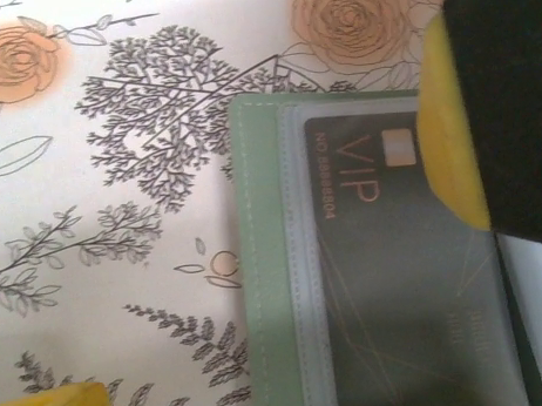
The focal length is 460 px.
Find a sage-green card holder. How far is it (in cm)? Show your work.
Location: (393, 364)
Opposite edges: (244, 298), (500, 250)
Span in the image = √((500 − 244)² + (298 − 250)²) = 260 px
Physical span ≈ 7.1 cm
Depth = focal length × physical span / span in the image = 460 × 7.1 / 260 = 12.6 cm
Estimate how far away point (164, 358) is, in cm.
11.9
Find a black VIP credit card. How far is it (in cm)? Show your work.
Location: (422, 349)
Opposite edges: (322, 282), (496, 256)
Span in the image = √((496 − 322)² + (282 − 256)²) = 176 px
Physical span ≈ 4.9 cm
Depth = focal length × physical span / span in the image = 460 × 4.9 / 176 = 12.8 cm
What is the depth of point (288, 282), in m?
0.119
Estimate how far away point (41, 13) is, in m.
0.141
